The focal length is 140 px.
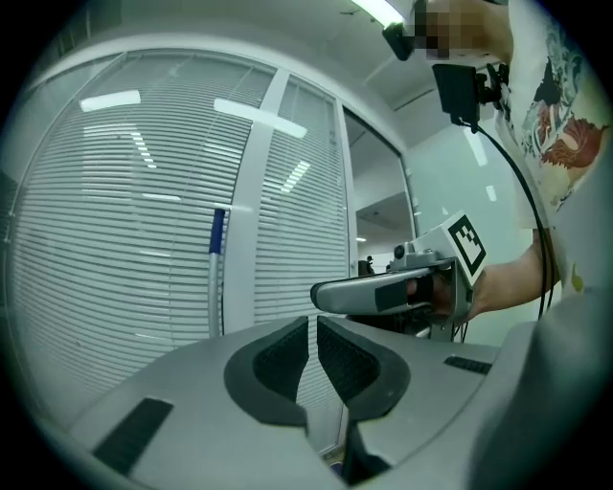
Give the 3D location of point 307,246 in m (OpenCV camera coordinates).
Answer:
(-0.014, 0.010, 0.564)

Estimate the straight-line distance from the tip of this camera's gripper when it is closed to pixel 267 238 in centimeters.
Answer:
41.3

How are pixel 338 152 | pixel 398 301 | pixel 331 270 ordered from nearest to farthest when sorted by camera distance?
pixel 398 301 < pixel 331 270 < pixel 338 152

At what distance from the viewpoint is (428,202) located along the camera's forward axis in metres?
1.170

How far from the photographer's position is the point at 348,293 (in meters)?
0.101

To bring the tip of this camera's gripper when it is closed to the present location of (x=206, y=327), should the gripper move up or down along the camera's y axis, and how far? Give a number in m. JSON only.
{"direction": "down", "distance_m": 0.195}

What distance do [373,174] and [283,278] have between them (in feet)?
9.586

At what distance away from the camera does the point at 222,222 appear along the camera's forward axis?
1.207 feet

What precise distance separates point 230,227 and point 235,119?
49.7 centimetres

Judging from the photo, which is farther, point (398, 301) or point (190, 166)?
point (190, 166)

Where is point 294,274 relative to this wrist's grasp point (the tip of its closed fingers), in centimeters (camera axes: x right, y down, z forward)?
(-7.0, 5.7, 40.7)

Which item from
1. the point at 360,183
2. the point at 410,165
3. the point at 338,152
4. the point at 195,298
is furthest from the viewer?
the point at 360,183

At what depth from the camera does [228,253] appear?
0.405 metres

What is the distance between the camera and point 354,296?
0.325 ft

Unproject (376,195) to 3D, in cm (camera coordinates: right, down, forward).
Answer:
(124.7, -92.5, 255.1)

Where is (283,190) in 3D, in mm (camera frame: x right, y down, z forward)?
(-109, -210, 545)

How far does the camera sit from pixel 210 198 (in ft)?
1.306

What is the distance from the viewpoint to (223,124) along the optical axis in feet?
1.436

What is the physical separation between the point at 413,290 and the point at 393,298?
0.76 inches

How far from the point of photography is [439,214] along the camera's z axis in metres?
1.078

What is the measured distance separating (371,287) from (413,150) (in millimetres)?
1952

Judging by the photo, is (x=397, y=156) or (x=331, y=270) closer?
(x=331, y=270)

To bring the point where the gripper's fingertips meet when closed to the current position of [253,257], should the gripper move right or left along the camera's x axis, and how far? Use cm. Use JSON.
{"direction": "left", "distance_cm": 19.5}

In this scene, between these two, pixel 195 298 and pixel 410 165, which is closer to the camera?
pixel 195 298

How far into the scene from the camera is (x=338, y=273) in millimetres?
626

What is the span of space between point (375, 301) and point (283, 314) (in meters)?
0.451

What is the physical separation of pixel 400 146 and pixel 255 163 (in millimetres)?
1760
